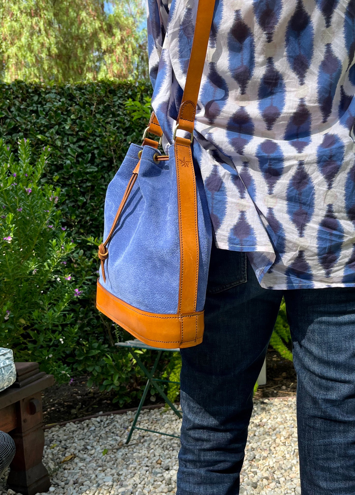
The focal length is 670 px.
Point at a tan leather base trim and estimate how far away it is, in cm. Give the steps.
Pixel: (152, 322)
Opposite edges: (96, 304), (202, 338)
Apparent span = sqrt((202 - 96)**2 + (338 - 304)**2) = 111 px
Real span ~ 17.7 cm
Distance from the camera = focal length * real span / apparent span = 670 * 17.7 / 111 = 106.8 cm
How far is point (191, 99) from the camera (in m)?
1.082
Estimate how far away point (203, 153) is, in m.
1.093
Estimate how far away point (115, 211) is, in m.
1.217
